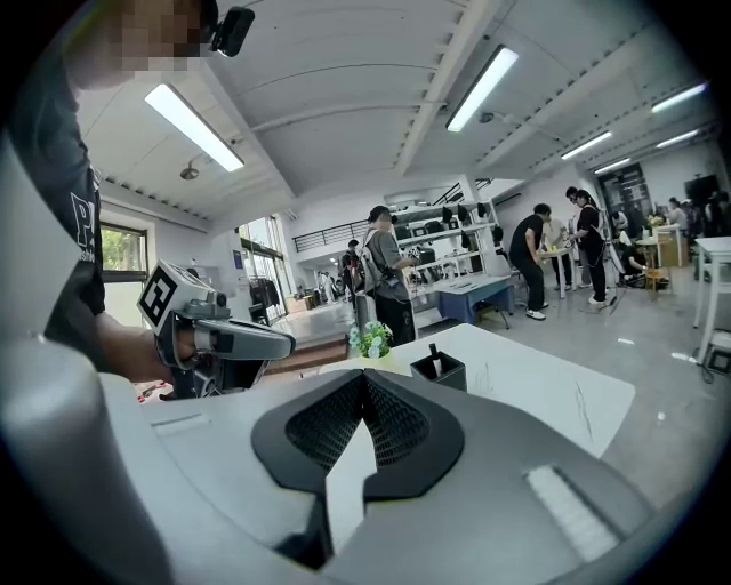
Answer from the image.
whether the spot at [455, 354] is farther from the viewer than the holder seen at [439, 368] Yes
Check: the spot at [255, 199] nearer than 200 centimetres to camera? No
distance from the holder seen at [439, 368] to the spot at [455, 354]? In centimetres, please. Just about 23.5 centimetres.
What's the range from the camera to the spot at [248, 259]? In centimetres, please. It's about 454.8 centimetres away.
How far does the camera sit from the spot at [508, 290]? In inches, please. I'd estimate 66.7 inches.
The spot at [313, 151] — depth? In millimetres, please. The spot at [313, 151] sits about 1935 millimetres away.
